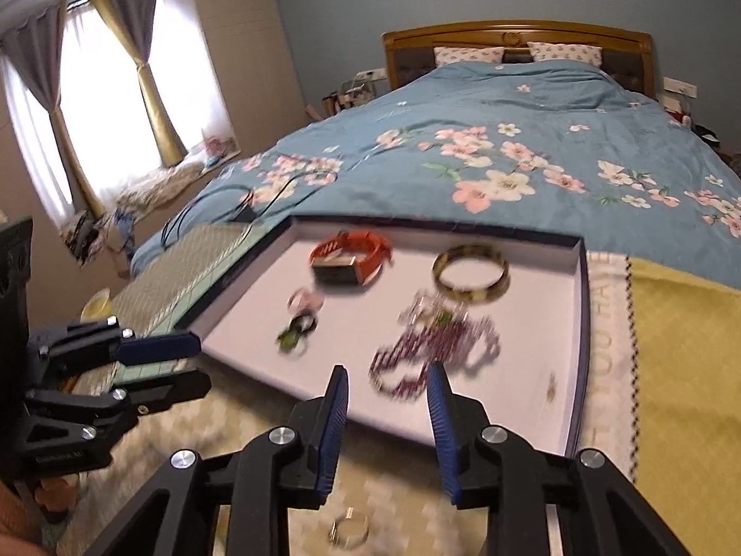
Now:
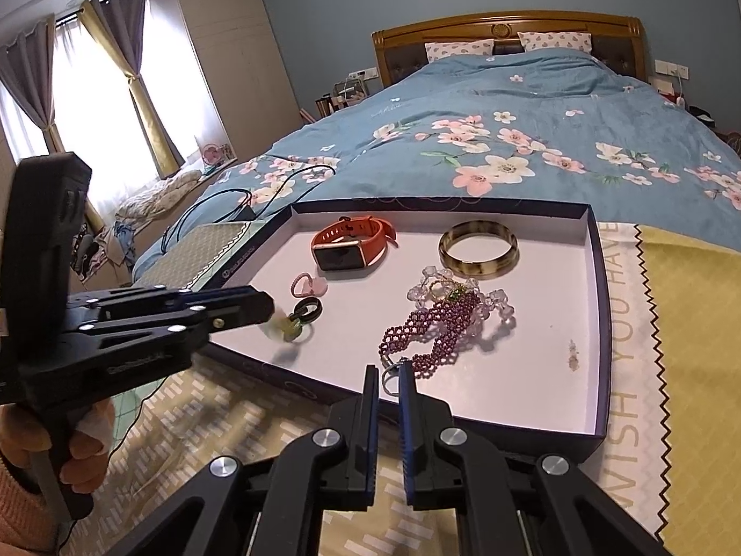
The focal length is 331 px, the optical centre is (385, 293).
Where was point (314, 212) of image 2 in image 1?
[314, 223]
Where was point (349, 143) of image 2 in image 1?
[353, 145]
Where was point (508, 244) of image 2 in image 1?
[499, 271]
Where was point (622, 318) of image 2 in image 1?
[603, 351]
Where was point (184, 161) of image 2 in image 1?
[188, 152]
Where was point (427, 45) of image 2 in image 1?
[437, 50]
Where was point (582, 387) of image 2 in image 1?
[557, 418]
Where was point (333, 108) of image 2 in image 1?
[339, 107]
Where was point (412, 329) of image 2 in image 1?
[401, 351]
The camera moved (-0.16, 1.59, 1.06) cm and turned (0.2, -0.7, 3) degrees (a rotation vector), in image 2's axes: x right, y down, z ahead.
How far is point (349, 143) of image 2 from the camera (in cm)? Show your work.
Same point in image 1: (353, 145)
Lens distortion: too large to triangulate
Estimated depth ~ 96.2 cm
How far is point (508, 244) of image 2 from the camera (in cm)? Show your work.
Same point in image 1: (499, 271)
Lens distortion: small
Without the rotation = (499, 271) rotated by (-0.2, 0.7, -3) degrees = (502, 266)
Parallax in y = 266 - 244 = 22 px
Pixels from centre = 266 - 293 = -27 px
Depth = (focal length * move down - pixels from centre * move ahead) / parallax = (331 * 1.59 - (-27) * 1.06) / 22 = (526.29 - (-28.62)) / 22 = 554.91 / 22 = 25.2 cm
